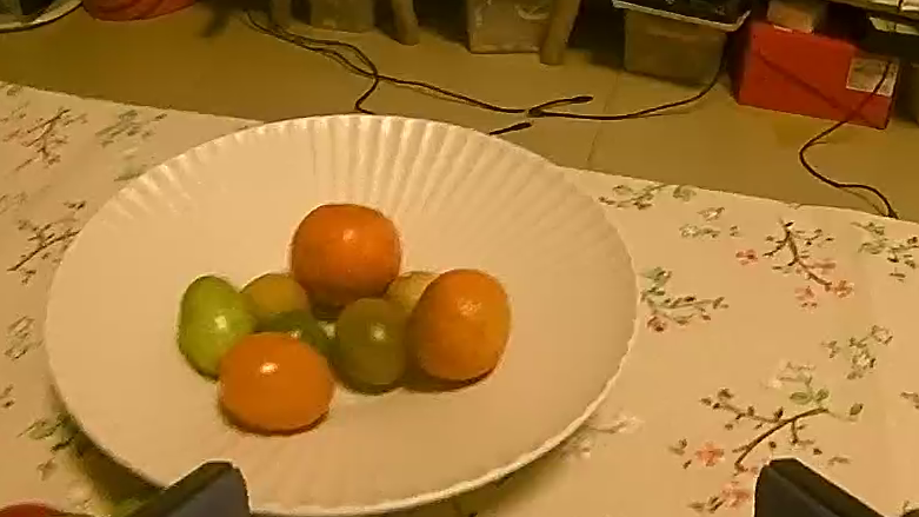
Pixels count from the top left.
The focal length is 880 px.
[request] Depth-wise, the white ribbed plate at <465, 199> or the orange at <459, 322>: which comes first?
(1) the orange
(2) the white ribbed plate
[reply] (1) the orange
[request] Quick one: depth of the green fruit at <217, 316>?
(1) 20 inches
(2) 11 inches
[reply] (2) 11 inches
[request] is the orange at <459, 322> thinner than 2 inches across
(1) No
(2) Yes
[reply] (2) Yes
